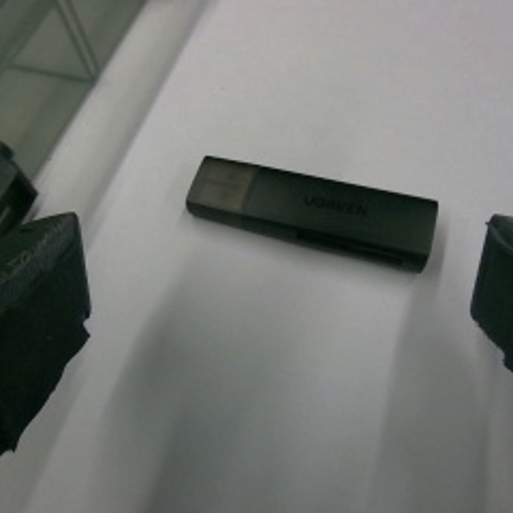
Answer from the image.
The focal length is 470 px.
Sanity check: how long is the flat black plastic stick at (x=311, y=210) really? roughly 62mm
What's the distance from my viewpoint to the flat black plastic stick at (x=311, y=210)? roughly 115mm
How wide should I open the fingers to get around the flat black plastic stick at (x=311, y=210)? roughly 17mm
